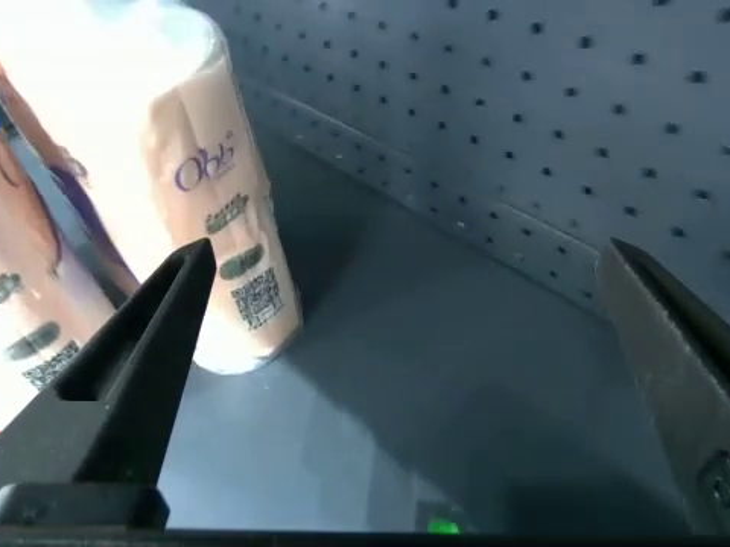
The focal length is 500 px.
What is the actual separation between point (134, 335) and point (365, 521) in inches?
7.64

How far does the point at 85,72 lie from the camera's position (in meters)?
0.177

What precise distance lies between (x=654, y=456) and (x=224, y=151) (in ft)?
0.874

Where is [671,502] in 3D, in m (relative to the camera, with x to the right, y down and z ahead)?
(0.154, 0.116, 0.251)

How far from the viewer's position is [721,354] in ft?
0.282

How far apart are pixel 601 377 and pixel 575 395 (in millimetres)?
22

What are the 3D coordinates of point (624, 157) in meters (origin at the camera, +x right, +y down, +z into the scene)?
(0.137, -0.062, 0.264)

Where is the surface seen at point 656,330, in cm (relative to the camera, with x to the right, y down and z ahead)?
(5.6, 1.1, 9.5)

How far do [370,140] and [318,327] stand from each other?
0.155 meters

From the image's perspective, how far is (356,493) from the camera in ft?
0.836

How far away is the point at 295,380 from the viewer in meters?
0.296

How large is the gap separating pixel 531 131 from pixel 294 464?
23.1 centimetres

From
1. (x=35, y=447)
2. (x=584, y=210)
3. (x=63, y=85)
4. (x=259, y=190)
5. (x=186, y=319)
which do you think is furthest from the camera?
(x=584, y=210)

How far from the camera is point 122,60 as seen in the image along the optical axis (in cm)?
17.8

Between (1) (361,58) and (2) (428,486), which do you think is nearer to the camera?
(2) (428,486)

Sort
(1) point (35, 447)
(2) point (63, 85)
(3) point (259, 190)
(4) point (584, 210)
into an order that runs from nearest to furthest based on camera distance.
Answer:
1. (1) point (35, 447)
2. (2) point (63, 85)
3. (3) point (259, 190)
4. (4) point (584, 210)

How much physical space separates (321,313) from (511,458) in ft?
0.468

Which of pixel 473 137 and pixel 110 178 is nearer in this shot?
pixel 110 178

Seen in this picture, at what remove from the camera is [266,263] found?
257 mm

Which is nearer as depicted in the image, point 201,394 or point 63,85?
point 63,85

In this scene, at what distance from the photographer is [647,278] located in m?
0.103

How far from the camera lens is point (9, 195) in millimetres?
202

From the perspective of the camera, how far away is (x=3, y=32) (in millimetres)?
200
